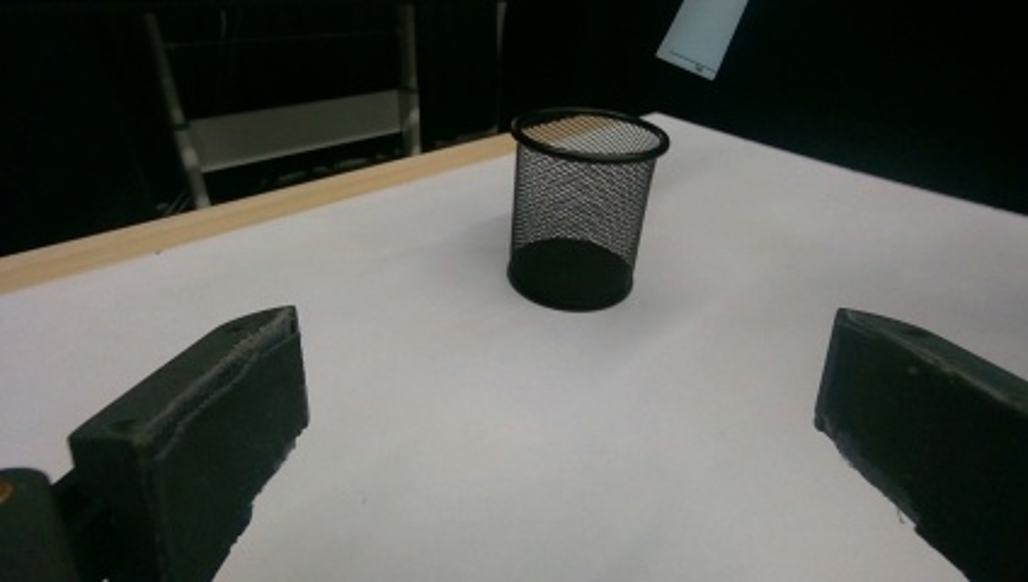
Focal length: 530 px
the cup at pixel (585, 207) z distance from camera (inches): 11.2
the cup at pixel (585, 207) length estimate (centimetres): 12.8
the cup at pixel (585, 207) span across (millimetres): 76
